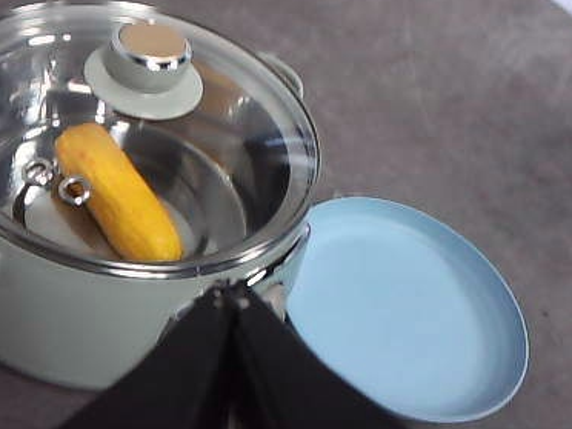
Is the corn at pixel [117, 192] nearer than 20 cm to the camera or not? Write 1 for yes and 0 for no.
0

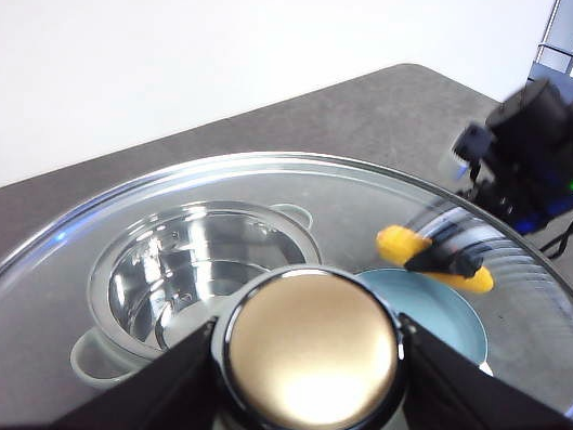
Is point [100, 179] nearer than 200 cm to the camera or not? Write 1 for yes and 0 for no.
1

